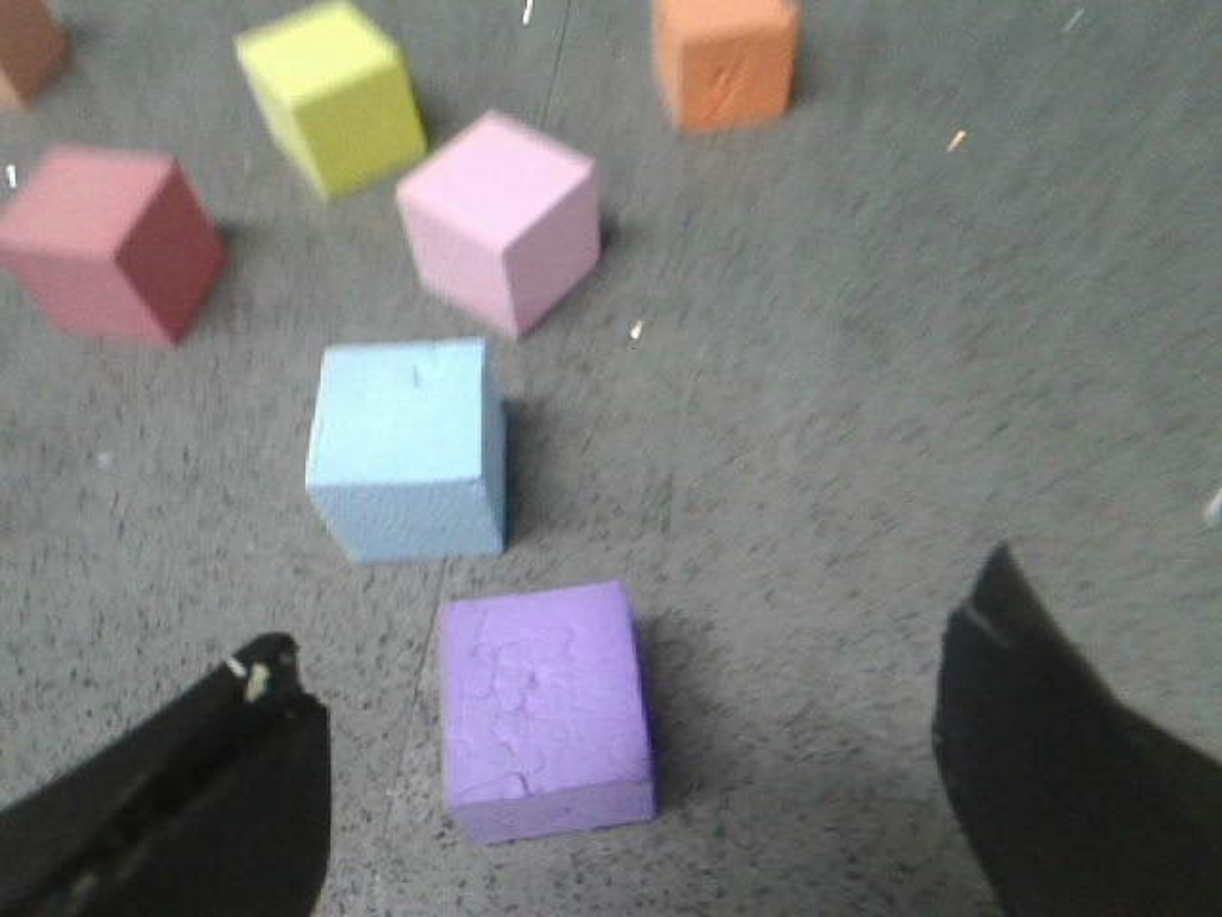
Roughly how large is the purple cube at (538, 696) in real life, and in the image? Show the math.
Real span: about 7.4 cm
Endpoints: (525, 594), (555, 831)
Span in the image = sqrt((555 - 525)^2 + (831 - 594)^2) = 239 px
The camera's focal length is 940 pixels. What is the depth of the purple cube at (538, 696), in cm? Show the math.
Depth = focal length * real span / span in the image = 940 * 7.4 / 239 = 29.1 cm
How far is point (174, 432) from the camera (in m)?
0.405
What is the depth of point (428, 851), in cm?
30.9
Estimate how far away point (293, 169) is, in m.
0.495
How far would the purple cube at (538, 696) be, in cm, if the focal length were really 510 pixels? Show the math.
Depth = focal length * real span / span in the image = 510 * 7.4 / 239 = 15.8 cm
